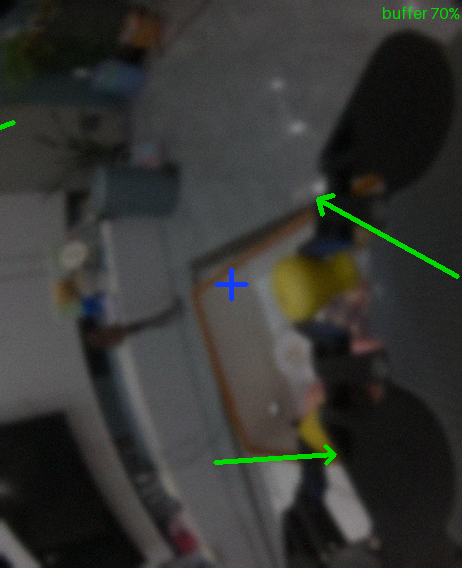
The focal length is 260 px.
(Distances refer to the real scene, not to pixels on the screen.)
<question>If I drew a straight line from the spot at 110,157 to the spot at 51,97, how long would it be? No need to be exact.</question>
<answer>Roughly 91 cm</answer>
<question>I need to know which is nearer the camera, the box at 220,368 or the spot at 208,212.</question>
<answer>The box at 220,368</answer>
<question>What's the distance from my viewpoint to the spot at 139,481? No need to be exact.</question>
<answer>Roughly 116 cm</answer>
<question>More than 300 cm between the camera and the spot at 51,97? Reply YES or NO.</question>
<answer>NO</answer>
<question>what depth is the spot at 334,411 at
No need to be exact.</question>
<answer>Roughly 8 cm</answer>
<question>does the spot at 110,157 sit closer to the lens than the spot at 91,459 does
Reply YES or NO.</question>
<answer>NO</answer>
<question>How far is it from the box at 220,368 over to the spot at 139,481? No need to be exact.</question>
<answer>Roughly 145 cm</answer>
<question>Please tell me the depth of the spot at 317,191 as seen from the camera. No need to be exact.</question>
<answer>Roughly 73 cm</answer>
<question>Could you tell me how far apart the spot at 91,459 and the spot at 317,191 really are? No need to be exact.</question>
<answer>Roughly 164 cm</answer>
